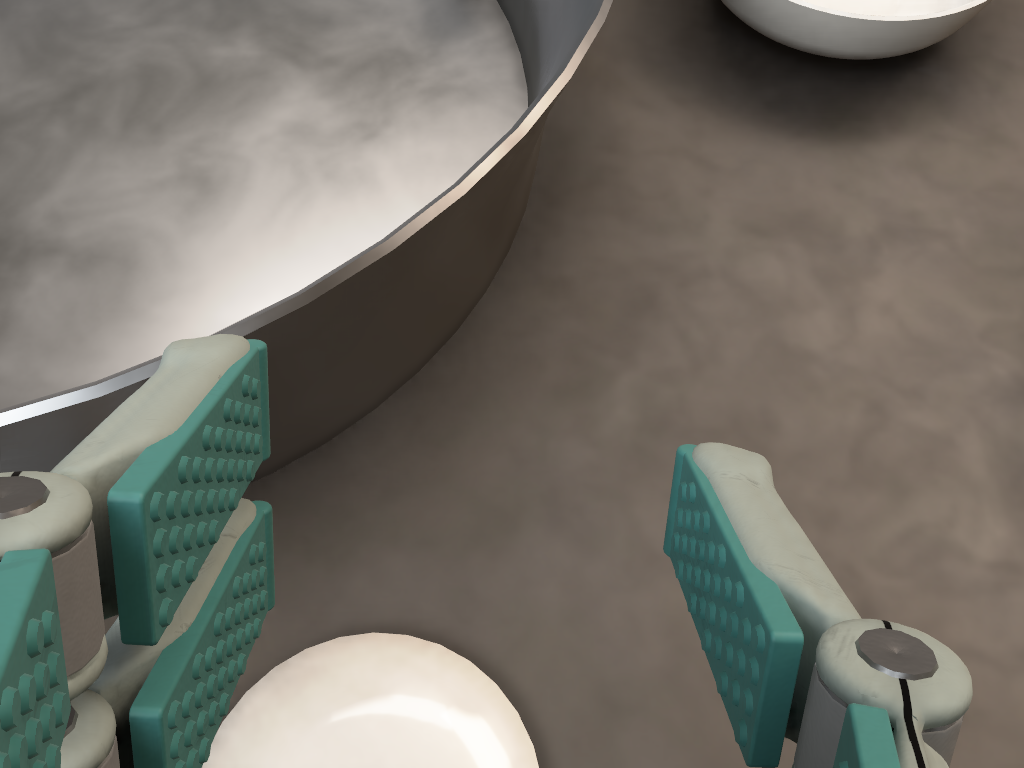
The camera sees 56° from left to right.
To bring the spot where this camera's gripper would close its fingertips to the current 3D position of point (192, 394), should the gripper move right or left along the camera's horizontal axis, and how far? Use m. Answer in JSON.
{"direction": "left", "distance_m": 0.032}

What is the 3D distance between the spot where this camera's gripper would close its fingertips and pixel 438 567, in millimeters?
218

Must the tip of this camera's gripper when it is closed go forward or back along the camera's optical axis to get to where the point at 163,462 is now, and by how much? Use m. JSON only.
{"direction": "back", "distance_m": 0.031}

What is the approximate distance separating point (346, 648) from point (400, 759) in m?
0.04

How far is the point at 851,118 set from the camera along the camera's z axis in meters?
0.46

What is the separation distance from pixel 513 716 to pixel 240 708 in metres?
0.09

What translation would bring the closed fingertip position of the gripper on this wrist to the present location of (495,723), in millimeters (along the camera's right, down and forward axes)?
(1, 86, 173)

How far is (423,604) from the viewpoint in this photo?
33.7 cm

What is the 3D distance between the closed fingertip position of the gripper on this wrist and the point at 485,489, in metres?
0.23

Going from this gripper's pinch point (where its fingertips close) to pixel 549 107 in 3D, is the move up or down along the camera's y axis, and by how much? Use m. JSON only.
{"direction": "up", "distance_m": 0.104}

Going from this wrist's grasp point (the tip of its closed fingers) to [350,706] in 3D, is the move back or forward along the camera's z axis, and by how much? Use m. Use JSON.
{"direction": "forward", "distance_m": 0.172}

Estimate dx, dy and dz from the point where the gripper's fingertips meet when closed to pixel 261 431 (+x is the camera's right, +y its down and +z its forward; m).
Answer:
(-0.030, -0.015, 0.008)

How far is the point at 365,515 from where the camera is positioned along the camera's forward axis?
1.158 feet

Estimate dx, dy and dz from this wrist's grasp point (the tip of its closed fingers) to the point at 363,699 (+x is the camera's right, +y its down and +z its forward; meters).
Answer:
(-0.041, 0.079, 0.174)

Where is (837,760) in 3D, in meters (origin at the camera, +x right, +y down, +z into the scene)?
(0.031, 0.036, 0.092)

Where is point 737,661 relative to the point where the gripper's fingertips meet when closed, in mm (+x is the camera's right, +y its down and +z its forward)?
(31, 10, -22)

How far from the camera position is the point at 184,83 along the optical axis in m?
0.45

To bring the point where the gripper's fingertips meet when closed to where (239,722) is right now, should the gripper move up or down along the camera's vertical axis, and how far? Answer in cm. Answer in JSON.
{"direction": "down", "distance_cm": 8.6}

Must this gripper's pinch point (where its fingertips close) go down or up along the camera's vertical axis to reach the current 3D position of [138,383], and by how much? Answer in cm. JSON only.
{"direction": "up", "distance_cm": 2.2}

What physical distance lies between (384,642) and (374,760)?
3.8 cm
